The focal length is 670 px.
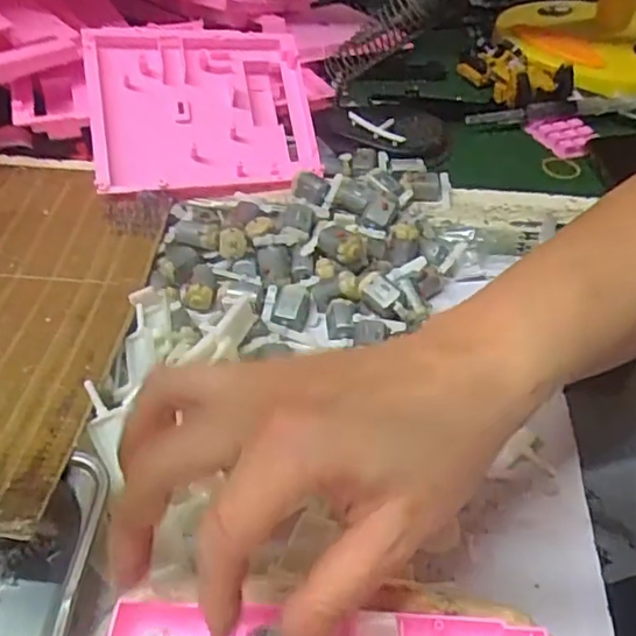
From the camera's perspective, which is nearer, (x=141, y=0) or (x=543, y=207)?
(x=543, y=207)

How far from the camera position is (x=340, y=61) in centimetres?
61.9

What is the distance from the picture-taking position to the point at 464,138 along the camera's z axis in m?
0.580

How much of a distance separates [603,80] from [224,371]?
0.542 metres

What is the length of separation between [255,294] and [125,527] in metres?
0.210

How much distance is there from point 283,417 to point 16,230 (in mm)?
301

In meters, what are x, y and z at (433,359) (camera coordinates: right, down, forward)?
(0.040, 0.014, 0.234)

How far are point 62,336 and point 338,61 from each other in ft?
1.272

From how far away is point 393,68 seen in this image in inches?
26.49

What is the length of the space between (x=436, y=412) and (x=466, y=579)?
0.433 feet

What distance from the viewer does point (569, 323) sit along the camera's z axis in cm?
25.9

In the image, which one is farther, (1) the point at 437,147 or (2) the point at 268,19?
(2) the point at 268,19

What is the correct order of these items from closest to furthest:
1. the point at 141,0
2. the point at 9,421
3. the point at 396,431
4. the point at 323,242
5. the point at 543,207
the point at 396,431 < the point at 9,421 < the point at 323,242 < the point at 543,207 < the point at 141,0

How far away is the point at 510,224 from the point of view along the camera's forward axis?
476mm

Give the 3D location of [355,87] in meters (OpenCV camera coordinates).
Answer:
(0.034, -0.209, 0.612)

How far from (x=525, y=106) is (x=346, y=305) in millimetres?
297

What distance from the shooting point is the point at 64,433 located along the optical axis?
0.310 meters

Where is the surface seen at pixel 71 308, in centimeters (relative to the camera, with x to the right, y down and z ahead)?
(-14.1, -0.6, 38.5)

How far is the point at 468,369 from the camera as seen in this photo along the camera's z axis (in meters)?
0.231

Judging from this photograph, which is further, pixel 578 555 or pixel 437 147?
pixel 437 147

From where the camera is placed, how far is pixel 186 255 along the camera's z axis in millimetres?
441

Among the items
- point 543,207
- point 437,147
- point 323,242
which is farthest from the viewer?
point 437,147

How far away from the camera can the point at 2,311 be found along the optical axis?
1.233 feet
